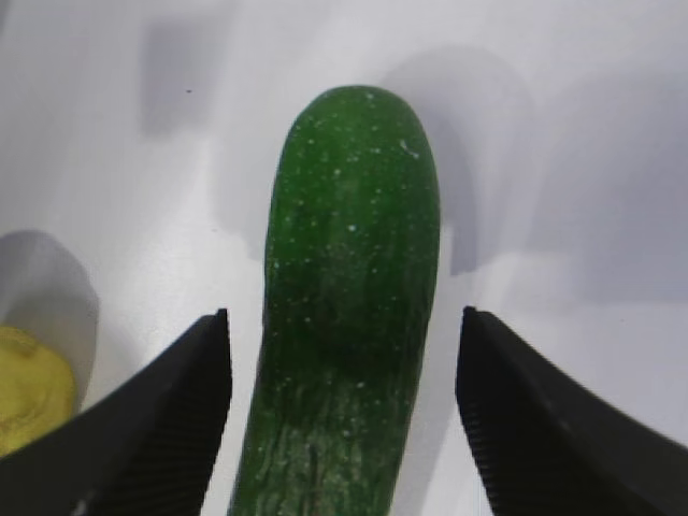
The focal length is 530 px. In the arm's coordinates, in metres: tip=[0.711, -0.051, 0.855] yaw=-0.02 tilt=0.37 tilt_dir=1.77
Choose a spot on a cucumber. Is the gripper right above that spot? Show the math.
Cucumber: at (349, 312)
Spot straight below the gripper: (341, 349)
Gap right in the image ≈ 0.003 m
Gap up in the image ≈ 0.009 m
Image right, in the arm's axes = (cos(yaw), sin(yaw)) = (cos(-0.02), sin(-0.02)) = (1.000, -0.020)
Image up, in the arm's axes = (-sin(yaw), cos(yaw)) = (0.020, 1.000)
Move = gap right × image right + gap up × image up = 0.003 × (1.000, -0.020) + 0.009 × (0.020, 1.000) = (0.003, 0.009) m
Target = tip + move = (0.711, -0.051) + (0.003, 0.009) = (0.714, -0.042) m
Distance to move = √(0.003² + 0.009²) = 0.009 m
Lined up (within 0.02 m)? 0.009 < 0.02, so yes
